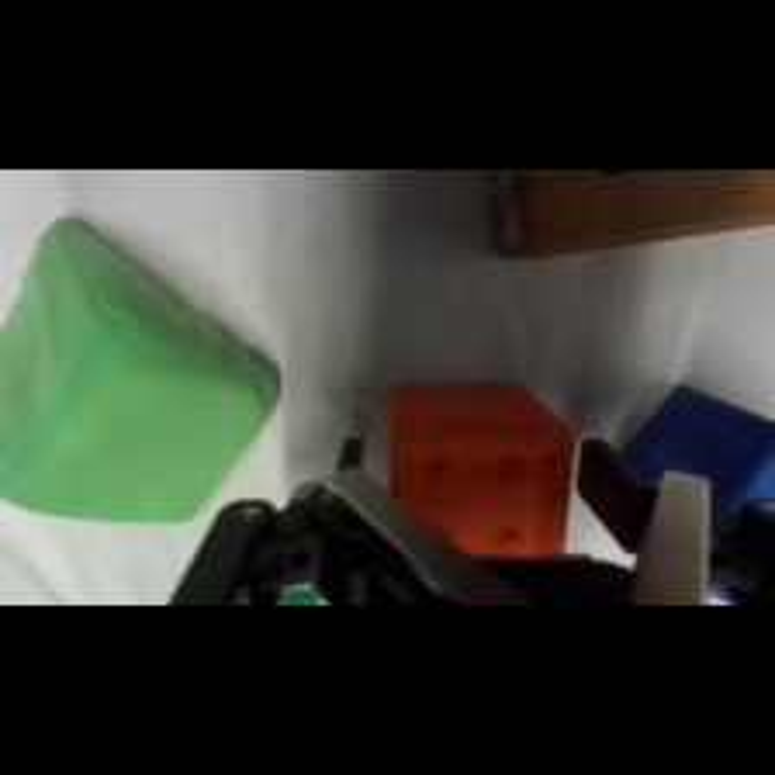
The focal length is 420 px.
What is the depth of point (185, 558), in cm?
19.3
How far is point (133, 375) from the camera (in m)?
0.124
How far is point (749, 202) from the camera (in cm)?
12.0
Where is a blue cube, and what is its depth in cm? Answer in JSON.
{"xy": [697, 434], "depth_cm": 15.3}
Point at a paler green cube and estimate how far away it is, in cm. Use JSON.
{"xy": [119, 403], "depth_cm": 12.6}
